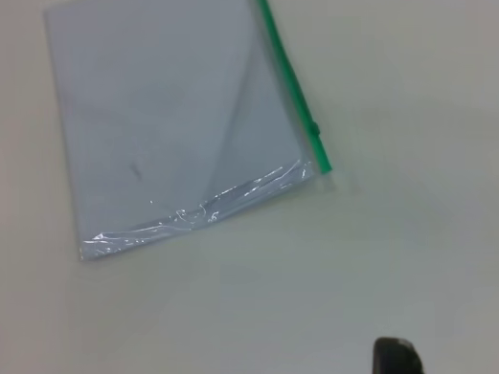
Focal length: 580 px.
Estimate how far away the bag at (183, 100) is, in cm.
56.5
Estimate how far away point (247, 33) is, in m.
0.588
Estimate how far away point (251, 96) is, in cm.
55.8
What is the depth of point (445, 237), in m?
0.478
